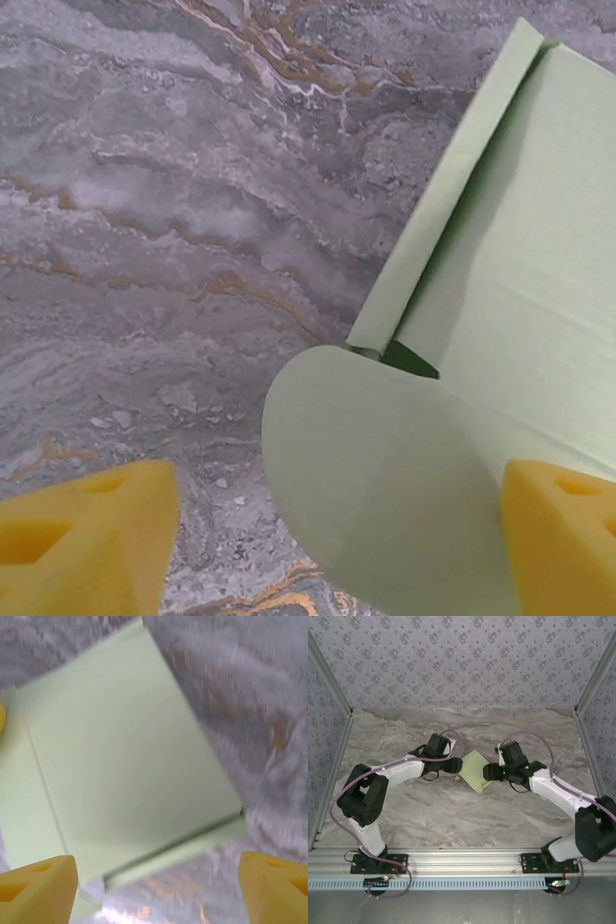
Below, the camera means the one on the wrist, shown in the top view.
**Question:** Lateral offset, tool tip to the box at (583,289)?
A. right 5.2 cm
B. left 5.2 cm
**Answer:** A

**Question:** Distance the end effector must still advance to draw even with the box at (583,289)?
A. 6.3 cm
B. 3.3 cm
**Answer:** B

